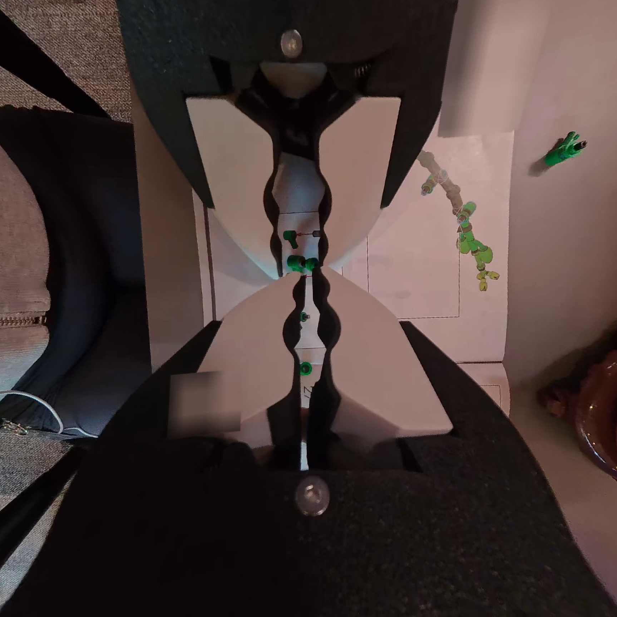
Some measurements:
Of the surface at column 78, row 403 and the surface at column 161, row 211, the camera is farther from the surface at column 78, row 403.
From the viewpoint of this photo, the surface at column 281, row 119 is 145 millimeters away.
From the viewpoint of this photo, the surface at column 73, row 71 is 795 millimeters away.
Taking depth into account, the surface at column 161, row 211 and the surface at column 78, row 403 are 277 millimeters apart.
